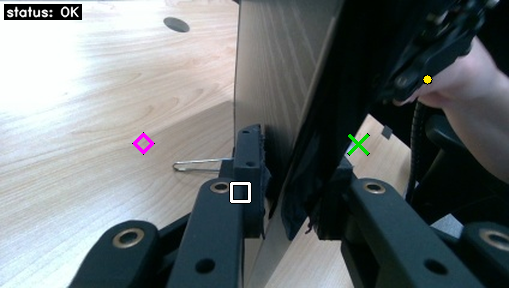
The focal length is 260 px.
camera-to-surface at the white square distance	7.3 cm
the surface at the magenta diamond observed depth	30.6 cm
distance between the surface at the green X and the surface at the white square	46.8 cm
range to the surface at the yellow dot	18.2 cm
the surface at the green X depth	49.5 cm
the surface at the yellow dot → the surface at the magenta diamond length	28.5 cm
